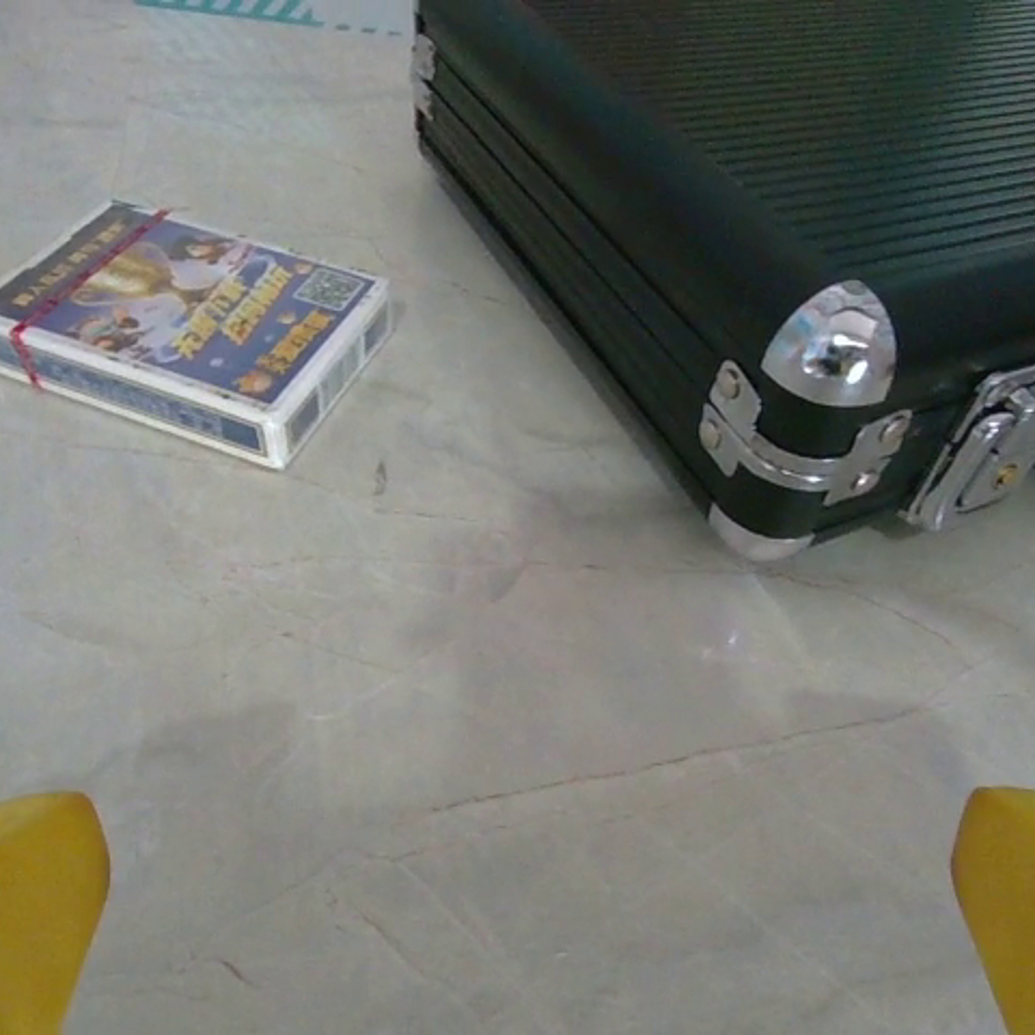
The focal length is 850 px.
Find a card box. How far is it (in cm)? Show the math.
Location: (177, 324)
Opposite edges: (21, 268), (349, 381)
Span in the image = √((349 − 21)² + (381 − 268)²) = 347 px
Actual span ≈ 8.9 cm
Distance = focal length × actual span ÷ span in the image = 850 × 8.9 ÷ 347 = 21.8 cm
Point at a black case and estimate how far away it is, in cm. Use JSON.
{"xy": [813, 173], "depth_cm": 17.2}
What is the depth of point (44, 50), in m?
0.341
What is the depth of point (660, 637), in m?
0.180
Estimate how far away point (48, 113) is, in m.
0.307
